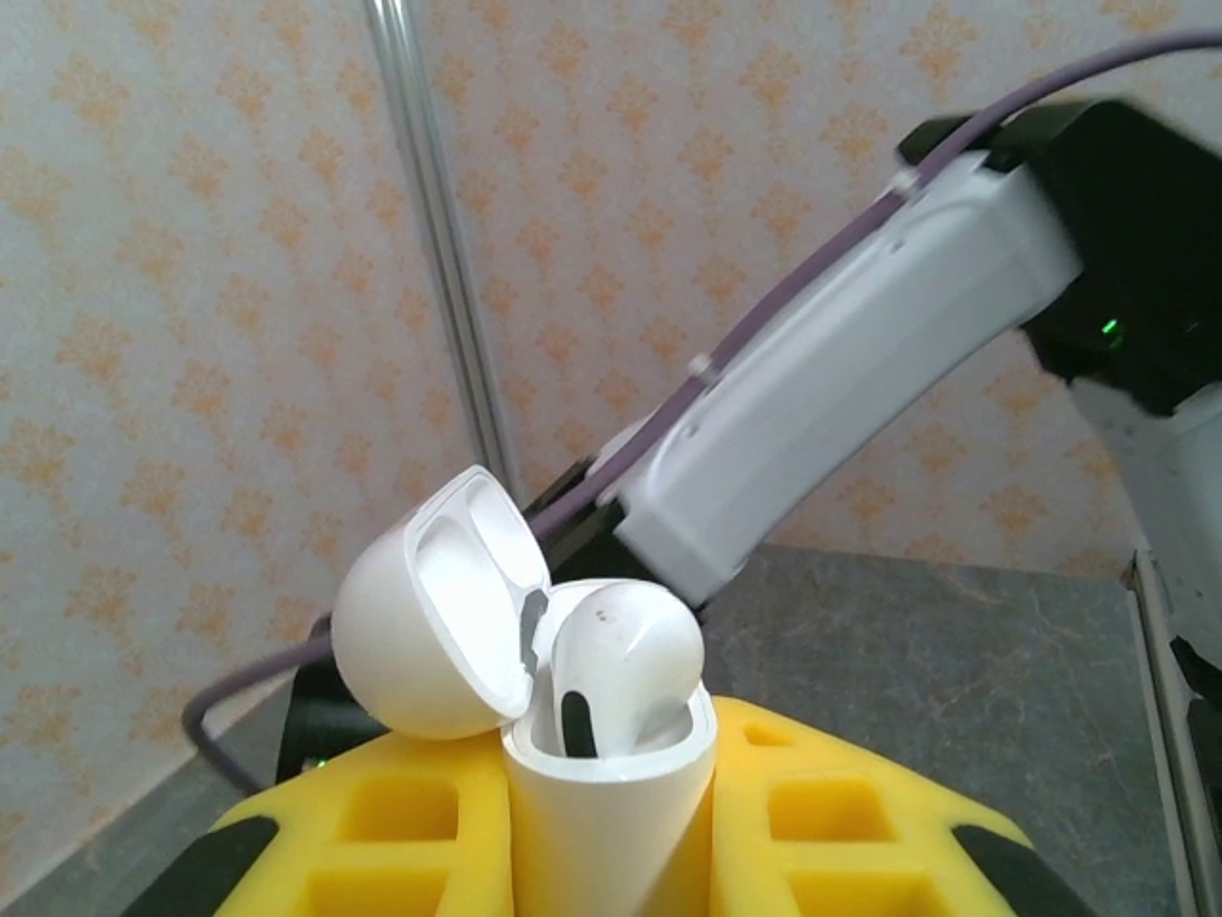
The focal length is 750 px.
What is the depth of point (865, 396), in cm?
25.9
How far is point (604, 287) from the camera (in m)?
0.851
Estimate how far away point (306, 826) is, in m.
0.061
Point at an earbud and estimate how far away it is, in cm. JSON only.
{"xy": [631, 644], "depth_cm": 7.2}
